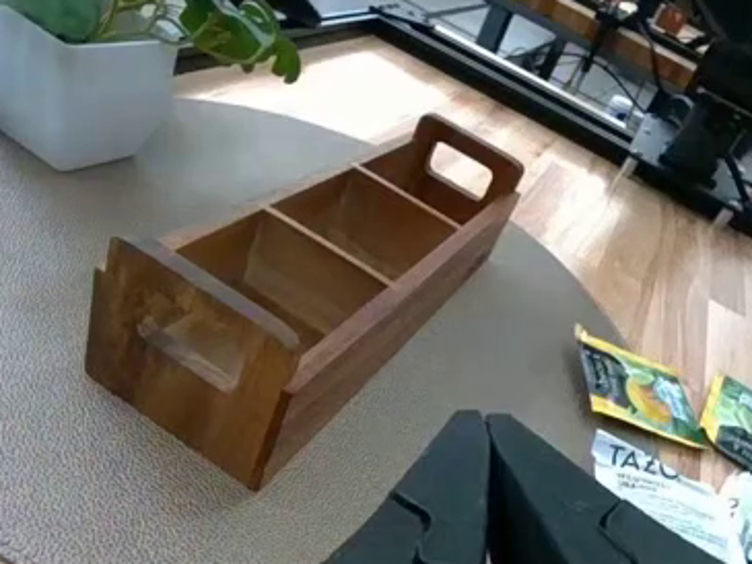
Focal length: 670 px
How far does the white pot located at (75, 81) lie from the point of view of this shot (metres)?
0.294

How far do I need to slide sideways to line up with the white pot located at (75, 81) (metres)? Count left as positive.
0.170

